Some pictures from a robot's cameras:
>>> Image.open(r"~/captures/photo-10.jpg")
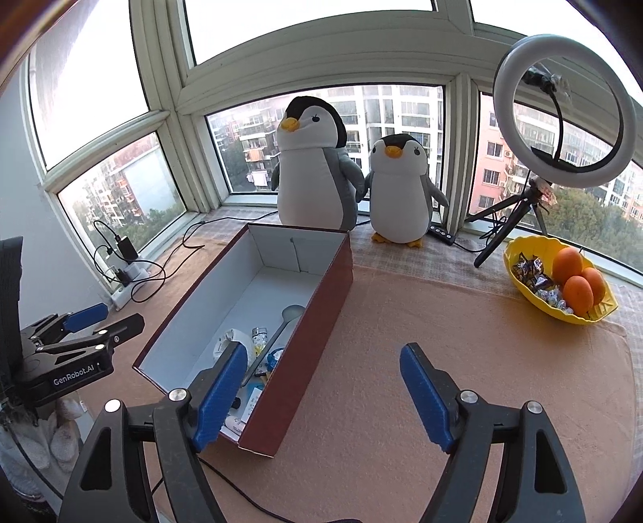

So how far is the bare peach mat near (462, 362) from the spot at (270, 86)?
0.626 m
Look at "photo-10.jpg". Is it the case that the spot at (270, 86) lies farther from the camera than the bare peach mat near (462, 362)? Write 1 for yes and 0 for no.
1
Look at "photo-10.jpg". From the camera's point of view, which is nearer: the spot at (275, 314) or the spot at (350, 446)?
The spot at (350, 446)
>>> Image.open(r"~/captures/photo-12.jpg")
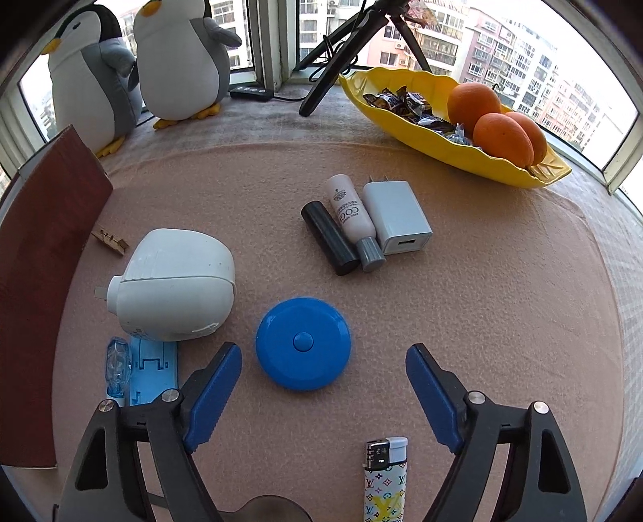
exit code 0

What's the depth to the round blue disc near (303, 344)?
0.121 m
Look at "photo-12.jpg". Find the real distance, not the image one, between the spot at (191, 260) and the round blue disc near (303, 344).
0.067 m
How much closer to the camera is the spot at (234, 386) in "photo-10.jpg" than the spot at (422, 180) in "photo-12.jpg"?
0.101 m
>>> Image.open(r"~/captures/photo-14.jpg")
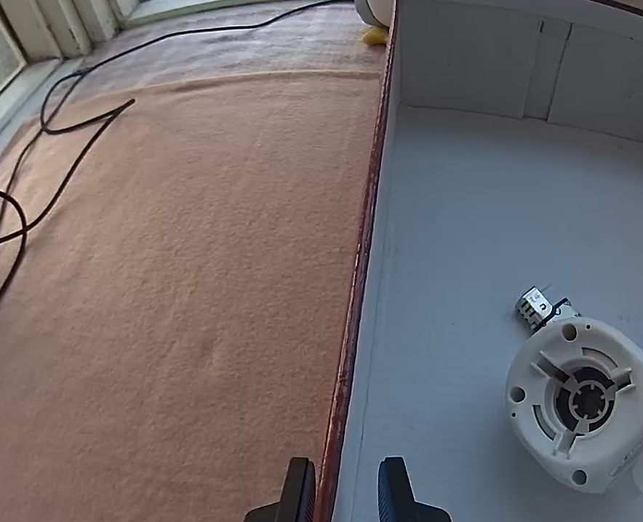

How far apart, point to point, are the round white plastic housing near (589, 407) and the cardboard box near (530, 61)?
0.211 m
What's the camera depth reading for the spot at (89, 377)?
0.197 m
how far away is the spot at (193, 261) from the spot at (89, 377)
0.080 m
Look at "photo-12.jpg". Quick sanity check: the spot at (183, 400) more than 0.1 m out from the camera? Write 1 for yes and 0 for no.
0
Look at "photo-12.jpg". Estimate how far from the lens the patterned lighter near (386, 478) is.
0.094 m
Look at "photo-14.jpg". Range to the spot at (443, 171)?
0.244 m
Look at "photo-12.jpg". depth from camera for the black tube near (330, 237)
0.148 m
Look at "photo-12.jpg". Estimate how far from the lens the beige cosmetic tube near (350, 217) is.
0.151 m
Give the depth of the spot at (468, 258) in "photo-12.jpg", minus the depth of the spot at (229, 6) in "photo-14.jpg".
-0.282 m
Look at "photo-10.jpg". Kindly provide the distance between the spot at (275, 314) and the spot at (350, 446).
0.234 m
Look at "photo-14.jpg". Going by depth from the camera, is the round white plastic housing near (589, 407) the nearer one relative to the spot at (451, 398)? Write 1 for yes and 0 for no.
1
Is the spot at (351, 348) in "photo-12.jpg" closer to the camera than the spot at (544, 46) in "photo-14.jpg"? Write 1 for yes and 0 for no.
1
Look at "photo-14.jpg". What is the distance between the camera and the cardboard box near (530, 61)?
0.236 m
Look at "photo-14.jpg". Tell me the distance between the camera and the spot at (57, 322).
0.220 m
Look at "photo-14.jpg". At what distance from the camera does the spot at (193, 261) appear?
0.229 m
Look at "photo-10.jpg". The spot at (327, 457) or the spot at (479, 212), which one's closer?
The spot at (327, 457)
